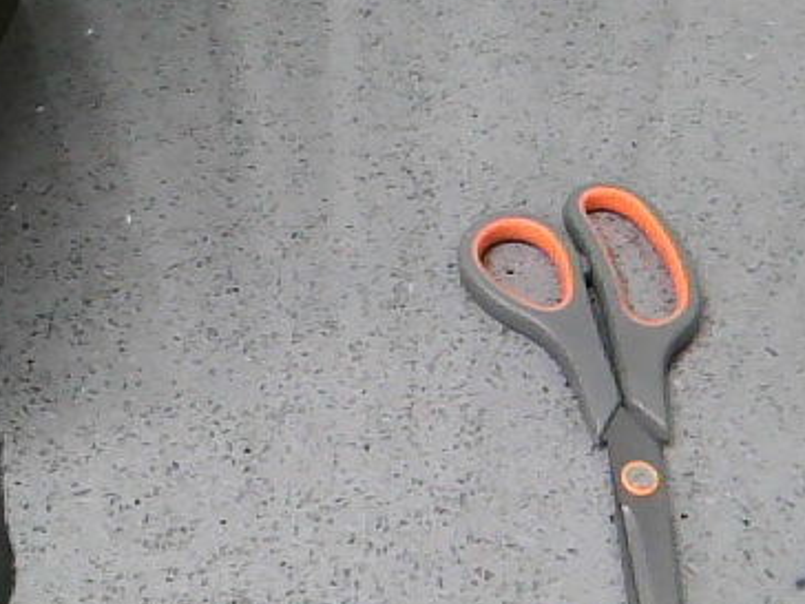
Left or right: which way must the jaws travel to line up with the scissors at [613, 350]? right
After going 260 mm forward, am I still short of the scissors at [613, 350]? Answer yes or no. no
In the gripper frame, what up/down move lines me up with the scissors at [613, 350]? down: 92 mm
